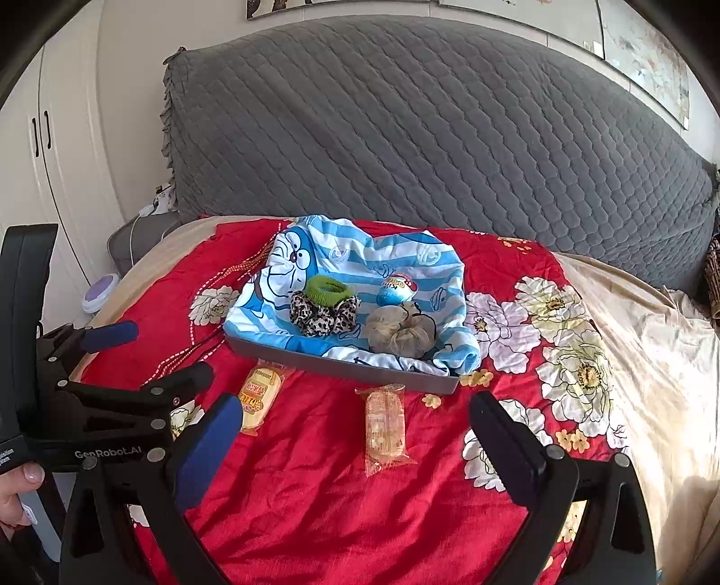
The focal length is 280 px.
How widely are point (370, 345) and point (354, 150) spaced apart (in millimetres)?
494

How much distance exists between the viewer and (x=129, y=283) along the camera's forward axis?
472 millimetres

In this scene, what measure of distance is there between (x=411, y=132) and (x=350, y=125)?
0.14m

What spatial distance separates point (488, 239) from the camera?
52.9 centimetres

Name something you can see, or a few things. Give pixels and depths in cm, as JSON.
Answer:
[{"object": "blue egg-shaped toy", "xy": [395, 288], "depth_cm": 36.9}, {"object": "grey tray", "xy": [343, 364], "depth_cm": 30.3}, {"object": "beige scrunchie", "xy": [398, 335], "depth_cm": 31.2}, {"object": "orange snack packet", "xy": [384, 423], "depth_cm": 25.3}, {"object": "yellow snack cake packet", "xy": [259, 395], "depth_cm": 28.8}, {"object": "leopard scrunchie", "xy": [321, 313], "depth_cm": 37.4}]

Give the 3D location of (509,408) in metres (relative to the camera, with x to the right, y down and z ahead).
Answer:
(0.169, 0.104, 0.262)

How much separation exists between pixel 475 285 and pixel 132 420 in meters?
0.47

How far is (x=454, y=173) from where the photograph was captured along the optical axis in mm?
563

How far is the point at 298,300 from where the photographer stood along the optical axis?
378mm

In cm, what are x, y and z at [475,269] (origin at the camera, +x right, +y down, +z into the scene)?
(20.9, -8.1, 45.9)

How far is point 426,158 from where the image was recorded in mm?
556

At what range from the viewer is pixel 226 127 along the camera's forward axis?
0.56 meters

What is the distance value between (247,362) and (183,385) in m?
0.23

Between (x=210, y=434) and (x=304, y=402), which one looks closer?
(x=210, y=434)

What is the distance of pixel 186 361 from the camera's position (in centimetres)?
33.4

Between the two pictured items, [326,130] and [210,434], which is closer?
[210,434]

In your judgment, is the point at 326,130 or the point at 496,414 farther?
the point at 326,130

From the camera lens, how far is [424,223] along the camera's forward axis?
0.64m
